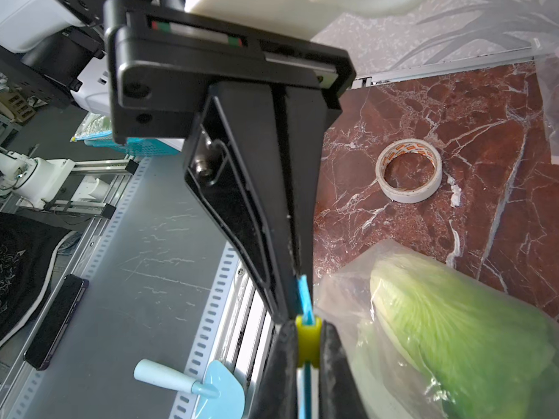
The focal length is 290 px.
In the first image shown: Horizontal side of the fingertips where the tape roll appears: right
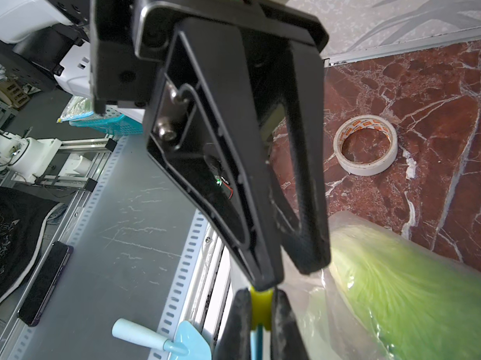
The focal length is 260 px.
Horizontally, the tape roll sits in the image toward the right.
